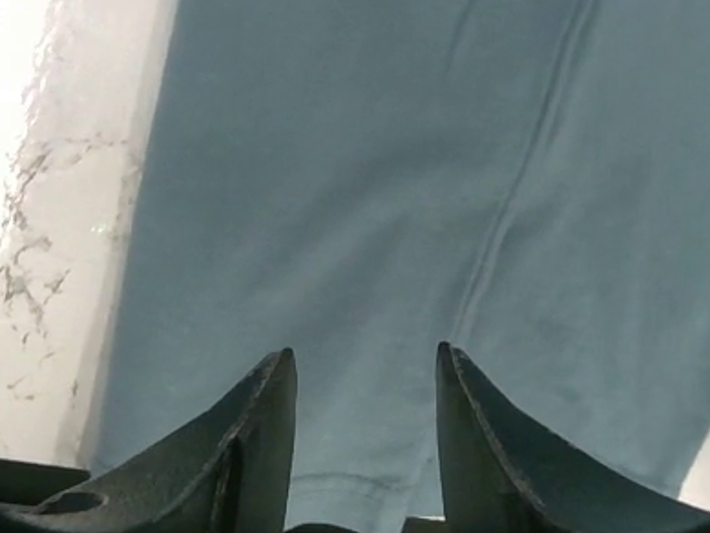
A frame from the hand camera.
Let me know the depth of the spot at (674,466). No need to be exact. Write numbers in words.
Twenty-nine centimetres
depth of the spot at (391,501)
No need to be exact. Write numbers in words.
Twenty-six centimetres
What's the depth of the spot at (636,154) in this frame? No need to be exact. Write numbers in words.
Twenty-four centimetres
Depth reading at the spot at (156,314)? No need to be exact. Write numbers in words.
Twenty-two centimetres
